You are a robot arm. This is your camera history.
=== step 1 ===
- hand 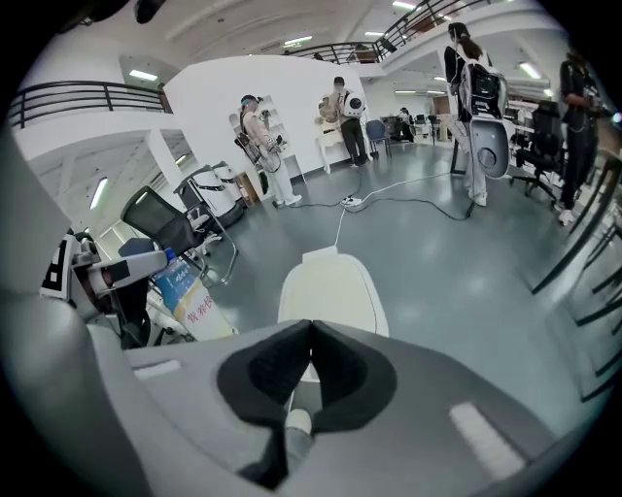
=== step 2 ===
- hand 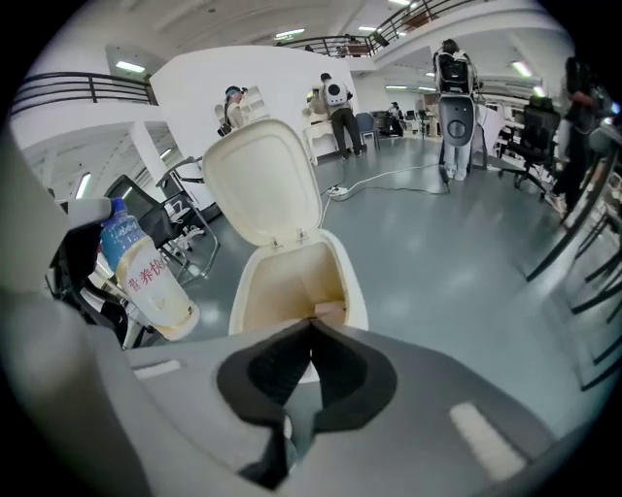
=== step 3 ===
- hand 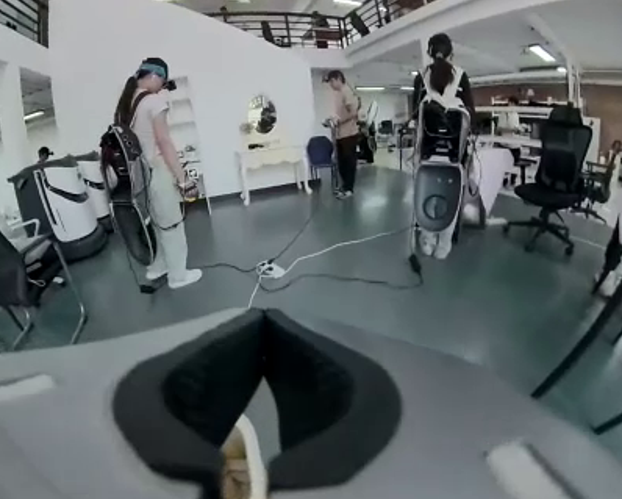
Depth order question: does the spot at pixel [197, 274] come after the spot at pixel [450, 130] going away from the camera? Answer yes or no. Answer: Yes.
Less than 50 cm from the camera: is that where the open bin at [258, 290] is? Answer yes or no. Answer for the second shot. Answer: Yes.
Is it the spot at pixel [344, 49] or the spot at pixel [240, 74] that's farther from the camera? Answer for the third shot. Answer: The spot at pixel [344, 49].
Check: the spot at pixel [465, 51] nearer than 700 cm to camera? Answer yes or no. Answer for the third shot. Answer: Yes.
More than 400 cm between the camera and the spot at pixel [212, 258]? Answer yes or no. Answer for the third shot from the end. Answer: No.
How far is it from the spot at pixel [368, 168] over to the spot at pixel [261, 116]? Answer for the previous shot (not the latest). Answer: Approx. 227 cm.
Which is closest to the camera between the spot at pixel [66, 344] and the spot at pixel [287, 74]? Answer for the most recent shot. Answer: The spot at pixel [66, 344].
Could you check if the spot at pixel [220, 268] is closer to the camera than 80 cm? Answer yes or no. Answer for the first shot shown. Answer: No.
